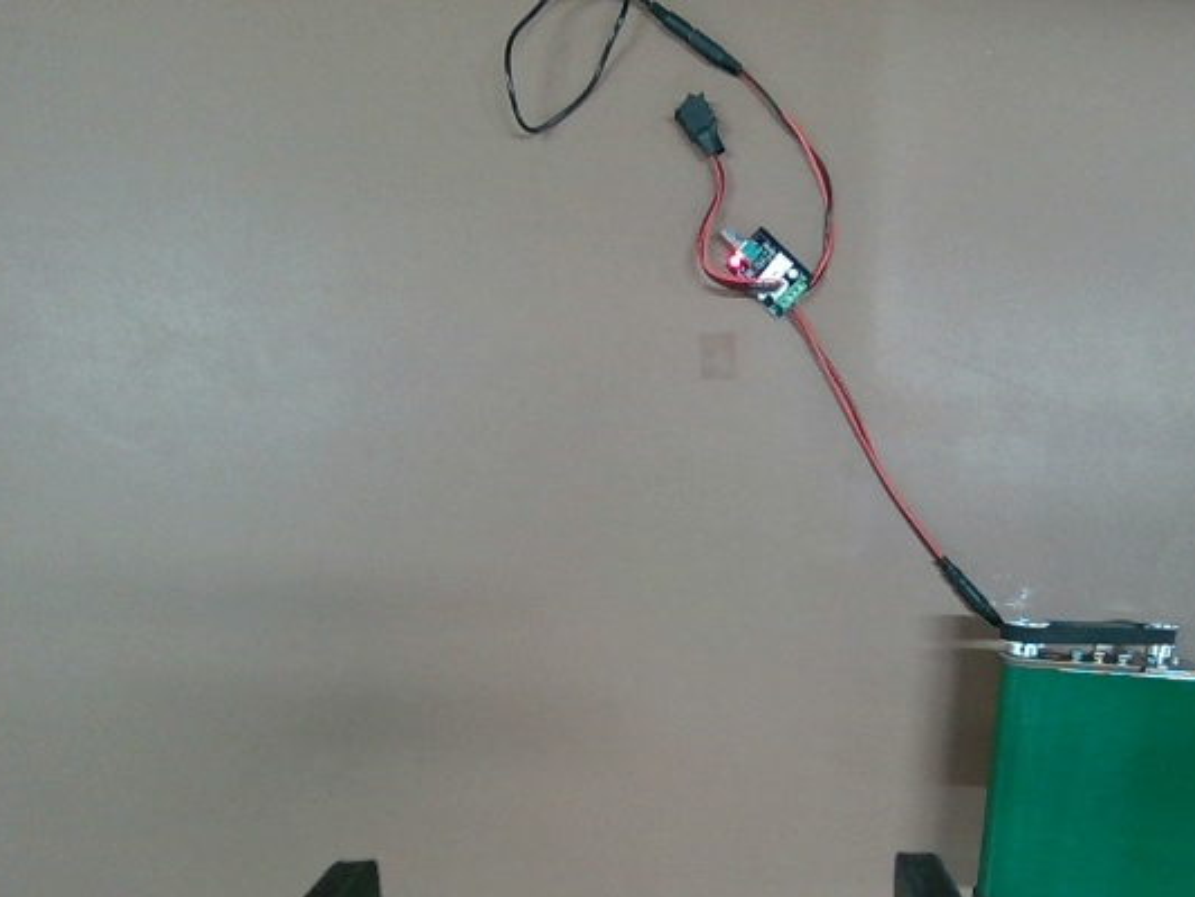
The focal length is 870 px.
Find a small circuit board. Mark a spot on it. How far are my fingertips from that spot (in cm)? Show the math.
Where the fingertips would meet: at (643, 876), depth ≈ 16.4 cm
Small circuit board: at (758, 259), depth ≈ 55.5 cm
Forward = object depth − fingertip depth = 55.5 − 16.4 = 39.1 cm
Right of the fingertips ≈ 5.0 cm
Down from the fingertips ≈ -24.7 cm
Straight-line distance = √(forward² + right² + down²) = √(39.1² + 5.0² + (-24.7)²) = 46.5 cm
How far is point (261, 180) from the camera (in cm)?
55.2
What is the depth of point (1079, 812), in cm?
52.7
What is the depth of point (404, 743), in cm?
58.7
